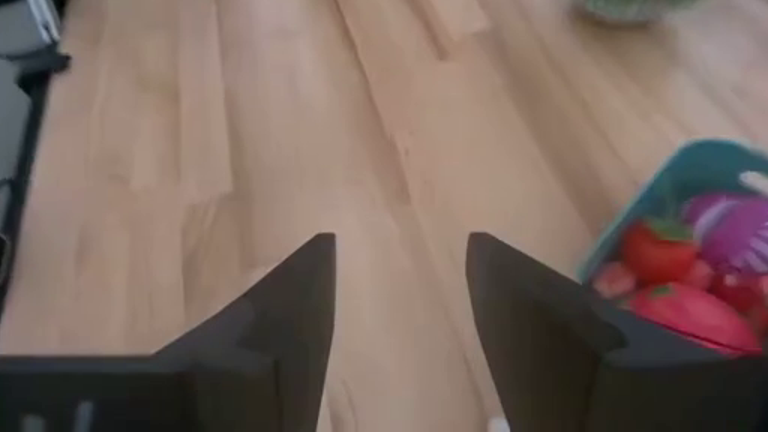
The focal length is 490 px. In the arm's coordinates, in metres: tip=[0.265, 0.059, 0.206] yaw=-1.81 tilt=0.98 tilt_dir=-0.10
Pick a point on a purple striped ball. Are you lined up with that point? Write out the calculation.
Purple striped ball: pixel (735, 227)
Where the gripper would land if it went straight down: (457, 407)
Error right in the picture: about 0.174 m
Error up in the picture: about 0.085 m
Picture right, in the arm's axes = (cos(yaw), sin(yaw)) = (cos(-1.81), sin(-1.81)) = (-0.237, -0.972)
Picture up, in the arm's axes = (-sin(yaw), cos(yaw)) = (0.972, -0.237)
Move = error right * picture right + error up * picture up = 0.174 * (-0.237, -0.972) + 0.085 * (0.972, -0.237) = (0.041, -0.189) m
New position = tip + move = (0.265, 0.059) + (0.041, -0.189) = (0.306, -0.130) m
Length of the move = sqrt(0.041^2 + (-0.189)^2) = 0.193 m
Lined up (within 0.02 m)? 0.193 >= 0.02, so no
